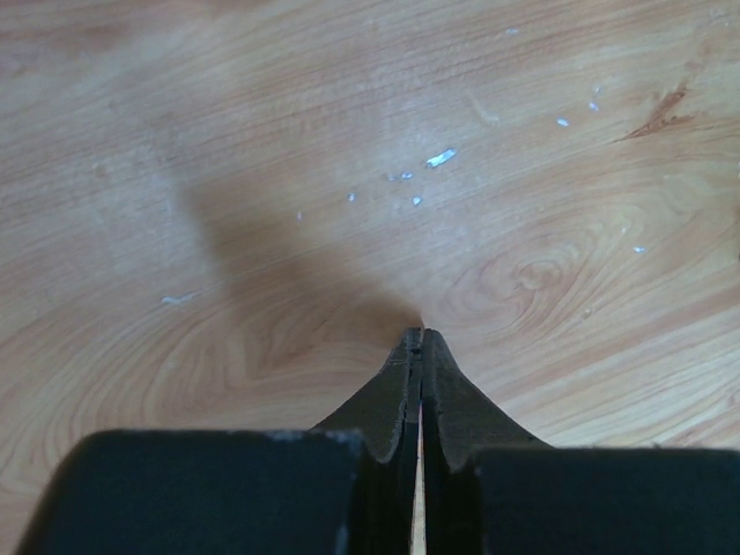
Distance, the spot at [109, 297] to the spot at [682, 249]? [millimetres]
178 millimeters
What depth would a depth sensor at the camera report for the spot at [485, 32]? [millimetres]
128 millimeters
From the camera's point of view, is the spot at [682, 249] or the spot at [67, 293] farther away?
the spot at [682, 249]
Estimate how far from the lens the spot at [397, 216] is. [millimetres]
139 millimeters
